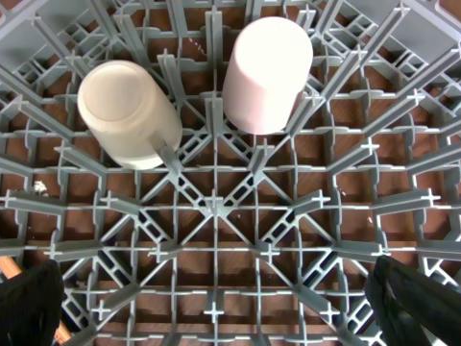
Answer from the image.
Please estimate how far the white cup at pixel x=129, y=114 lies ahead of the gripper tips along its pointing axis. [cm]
14.2 cm
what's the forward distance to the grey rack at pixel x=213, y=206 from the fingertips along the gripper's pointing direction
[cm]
17.6 cm
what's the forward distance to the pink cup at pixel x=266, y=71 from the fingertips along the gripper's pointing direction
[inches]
6.4 in
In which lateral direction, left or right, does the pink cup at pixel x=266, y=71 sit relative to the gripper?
right
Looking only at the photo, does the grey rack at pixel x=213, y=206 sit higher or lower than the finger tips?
higher
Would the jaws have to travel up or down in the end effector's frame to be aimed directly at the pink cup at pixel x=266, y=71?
up
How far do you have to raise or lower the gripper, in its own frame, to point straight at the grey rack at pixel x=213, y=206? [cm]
down: 7.7 cm
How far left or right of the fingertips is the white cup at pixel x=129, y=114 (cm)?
left: 5.8 cm
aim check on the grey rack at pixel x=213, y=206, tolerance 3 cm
no
